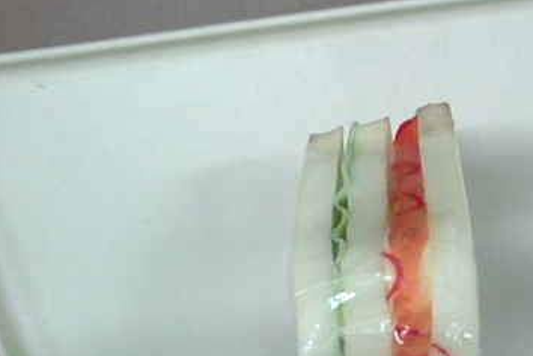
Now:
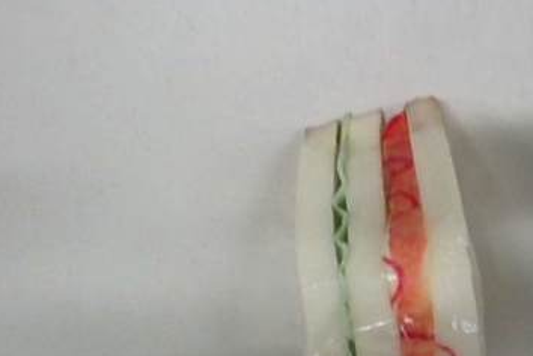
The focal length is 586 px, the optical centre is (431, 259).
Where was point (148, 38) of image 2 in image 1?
[205, 123]
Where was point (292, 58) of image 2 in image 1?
[310, 130]
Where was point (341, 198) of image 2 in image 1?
moved
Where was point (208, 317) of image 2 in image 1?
[252, 325]
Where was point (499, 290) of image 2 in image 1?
hidden
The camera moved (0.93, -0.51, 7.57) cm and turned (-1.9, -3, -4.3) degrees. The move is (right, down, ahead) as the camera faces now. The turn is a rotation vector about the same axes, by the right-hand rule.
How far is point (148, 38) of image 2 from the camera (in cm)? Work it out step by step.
In image 1: (205, 123)
Lens distortion: small
Without the rotation = (205, 123) rotated by (1.9, 3, 4.3) degrees = (249, 90)
Disparity in x = 249 - 148 = 101 px
Pixels from centre = 249 - 431 = -182 px
Depth = (focal length · move right - pixels from centre · move ahead) / disparity = (586 · 0.93 - (-182) · 7.57) / 101 = (544.98 - (-1377.74)) / 101 = 1922.72 / 101 = 19.0 cm
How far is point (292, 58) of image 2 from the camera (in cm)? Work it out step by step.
In image 1: (310, 130)
Lens distortion: small
Without the rotation = (310, 130) rotated by (1.9, 3, 4.3) degrees = (351, 103)
Disparity in x = 351 - 292 = 59 px
Pixels from centre = 351 - 431 = -80 px
Depth = (focal length · move right - pixels from centre · move ahead) / disparity = (586 · 0.93 - (-80) · 7.57) / 59 = (544.98 - (-605.6)) / 59 = 1150.58 / 59 = 19.5 cm
